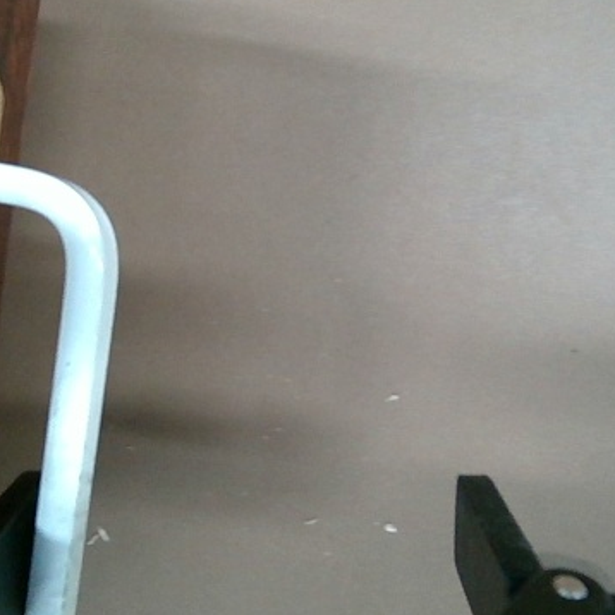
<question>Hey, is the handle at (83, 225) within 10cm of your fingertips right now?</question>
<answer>yes</answer>
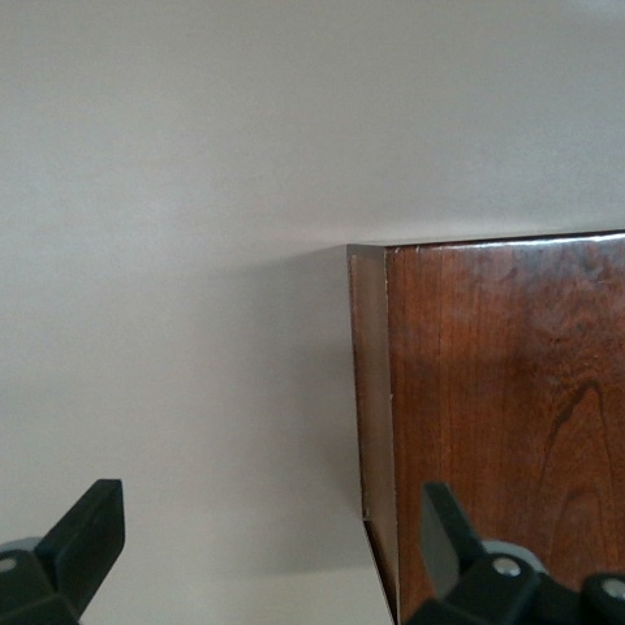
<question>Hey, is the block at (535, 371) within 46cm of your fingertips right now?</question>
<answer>yes</answer>
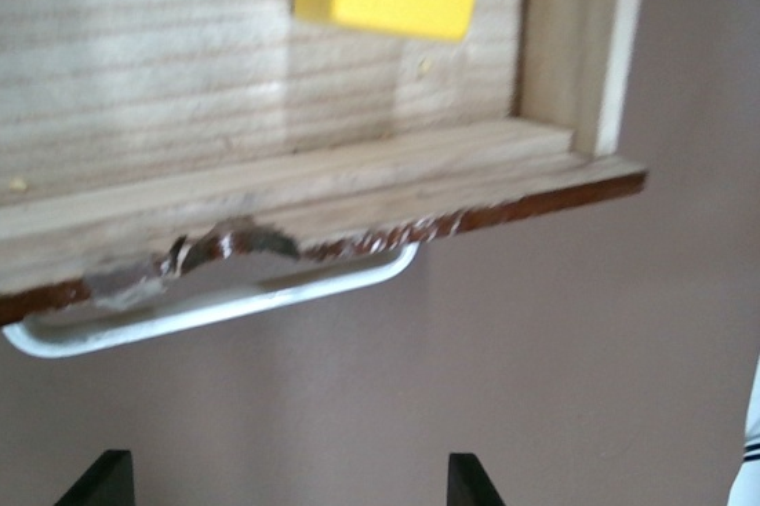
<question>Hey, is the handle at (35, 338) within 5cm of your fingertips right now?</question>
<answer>no</answer>
